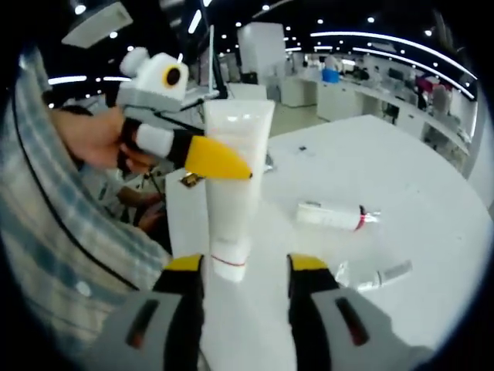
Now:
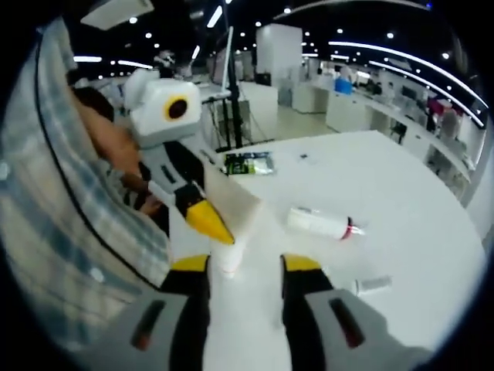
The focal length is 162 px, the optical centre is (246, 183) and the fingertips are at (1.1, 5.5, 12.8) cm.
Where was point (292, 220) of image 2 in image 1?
[301, 216]
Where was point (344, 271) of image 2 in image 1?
[362, 262]
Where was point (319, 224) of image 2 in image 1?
[330, 217]
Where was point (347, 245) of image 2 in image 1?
[361, 235]
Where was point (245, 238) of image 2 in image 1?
[248, 237]
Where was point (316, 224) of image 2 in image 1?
[326, 217]
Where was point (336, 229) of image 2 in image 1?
[349, 220]
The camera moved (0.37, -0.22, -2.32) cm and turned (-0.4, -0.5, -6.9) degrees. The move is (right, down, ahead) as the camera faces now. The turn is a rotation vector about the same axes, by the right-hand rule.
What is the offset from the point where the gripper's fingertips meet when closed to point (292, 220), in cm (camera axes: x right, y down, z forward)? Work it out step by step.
In image 1: (301, 216)
Lens distortion: small
Corrected for the turn = (301, 216) rotated by (0.4, 0.5, 6.9) degrees = (298, 221)
Disparity in x = 298 - 292 = 6 px, too small to triangulate
Depth by eye: about 28.1 cm
Right of the camera: about 8.5 cm
Down from the camera: about 6.7 cm
From the fingertips = (right, down, depth) - fingertips = (8.5, 6.7, 28.1) - (1.1, 5.5, 12.8) = (7.4, 1.2, 15.3) cm
Would the fingertips close on that exact spot? no
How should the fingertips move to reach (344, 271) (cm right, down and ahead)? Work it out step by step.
In image 1: (362, 262)
Lens distortion: too large to triangulate
Depth by eye: about 20.9 cm
Right of the camera: about 16.8 cm
Down from the camera: about 15.1 cm
From the fingertips = (right, down, depth) - fingertips = (16.8, 15.1, 20.9) - (1.1, 5.5, 12.8) = (15.7, 9.6, 8.1) cm
Would the fingertips close on that exact spot? no
